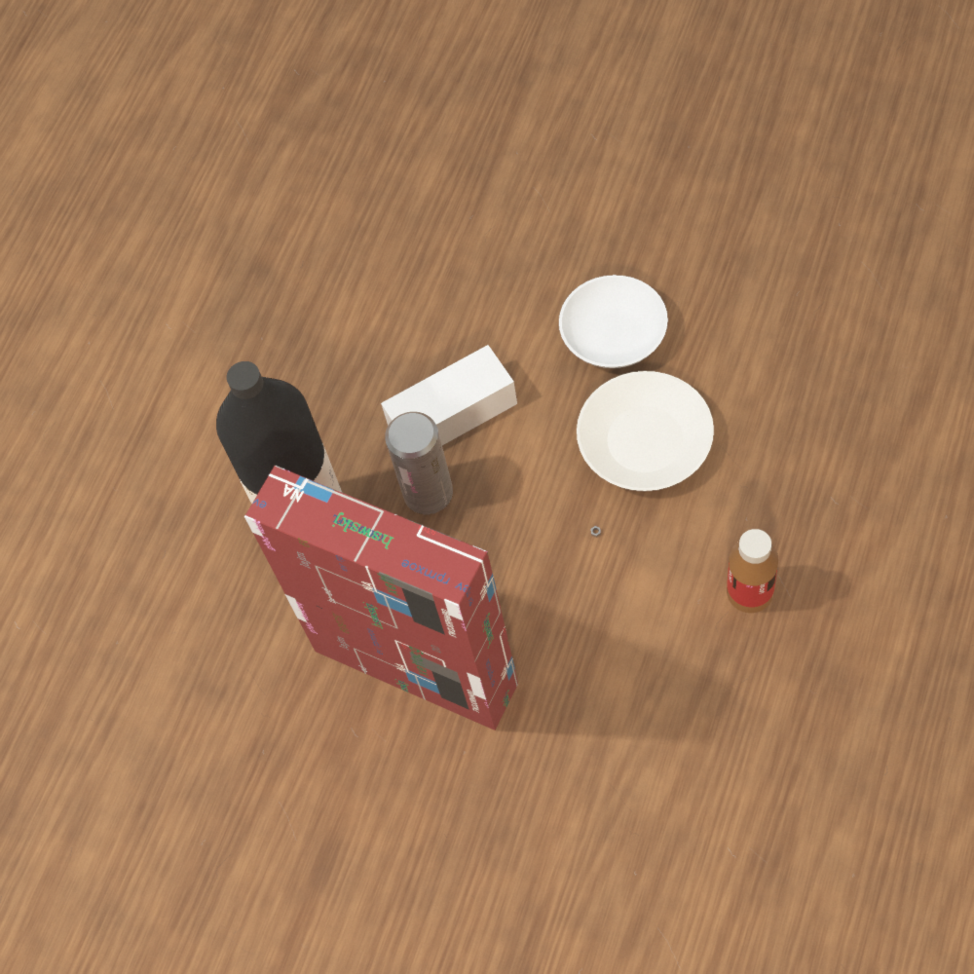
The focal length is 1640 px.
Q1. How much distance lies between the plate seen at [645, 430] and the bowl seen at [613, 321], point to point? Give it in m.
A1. 0.14 meters

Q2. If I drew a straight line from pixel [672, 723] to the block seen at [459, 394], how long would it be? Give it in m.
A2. 0.41 meters

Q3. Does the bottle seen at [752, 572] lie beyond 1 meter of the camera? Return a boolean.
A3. True

